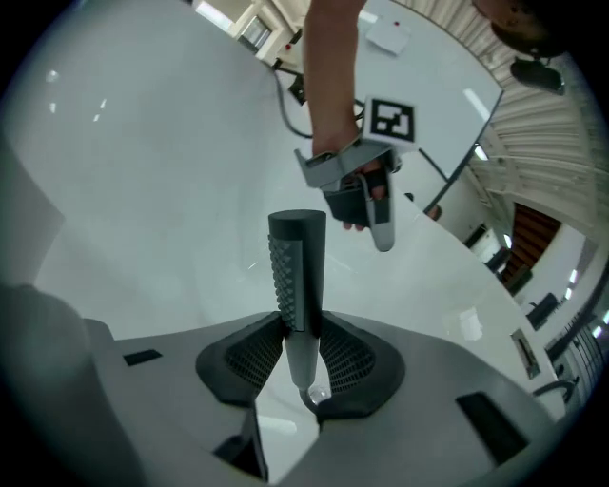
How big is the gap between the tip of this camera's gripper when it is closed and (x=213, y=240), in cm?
59.2

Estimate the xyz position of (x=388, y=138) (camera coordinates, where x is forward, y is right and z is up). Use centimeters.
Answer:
(11.4, 8.8, 10.4)

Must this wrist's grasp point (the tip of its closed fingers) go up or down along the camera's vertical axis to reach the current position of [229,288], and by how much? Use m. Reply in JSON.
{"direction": "down", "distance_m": 0.159}

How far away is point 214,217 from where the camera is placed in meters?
0.55

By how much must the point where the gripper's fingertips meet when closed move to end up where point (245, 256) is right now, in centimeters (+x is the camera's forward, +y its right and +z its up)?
(47.3, -23.3, -0.9)

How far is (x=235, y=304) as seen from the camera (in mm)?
598

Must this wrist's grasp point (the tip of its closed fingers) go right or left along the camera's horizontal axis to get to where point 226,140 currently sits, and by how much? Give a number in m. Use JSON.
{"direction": "left", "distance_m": 0.319}

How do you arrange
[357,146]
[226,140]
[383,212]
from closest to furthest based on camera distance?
[357,146]
[383,212]
[226,140]

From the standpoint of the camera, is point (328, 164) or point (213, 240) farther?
point (213, 240)

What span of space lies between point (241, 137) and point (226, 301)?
0.74m

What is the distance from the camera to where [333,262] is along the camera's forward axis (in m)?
0.61

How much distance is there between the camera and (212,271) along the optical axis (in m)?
0.58

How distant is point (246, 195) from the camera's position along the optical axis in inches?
21.66

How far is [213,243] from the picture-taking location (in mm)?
564

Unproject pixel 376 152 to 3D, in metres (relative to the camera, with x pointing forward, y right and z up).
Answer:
(0.123, 0.076, 0.091)

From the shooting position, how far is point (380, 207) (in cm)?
15.2

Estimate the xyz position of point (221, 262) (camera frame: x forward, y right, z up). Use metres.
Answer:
(0.576, -0.352, -0.089)

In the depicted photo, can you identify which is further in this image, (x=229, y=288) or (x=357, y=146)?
(x=229, y=288)

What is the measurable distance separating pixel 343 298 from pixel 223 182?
2.333ft

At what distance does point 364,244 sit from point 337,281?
196 mm

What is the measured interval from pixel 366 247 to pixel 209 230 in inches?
26.76

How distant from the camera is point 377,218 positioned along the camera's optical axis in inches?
6.24

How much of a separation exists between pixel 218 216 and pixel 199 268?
25.9 cm

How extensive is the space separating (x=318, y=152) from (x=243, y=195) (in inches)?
18.33

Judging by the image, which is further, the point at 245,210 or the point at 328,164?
the point at 245,210

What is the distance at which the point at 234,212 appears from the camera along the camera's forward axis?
556mm

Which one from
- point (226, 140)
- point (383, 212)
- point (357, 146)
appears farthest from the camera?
point (226, 140)
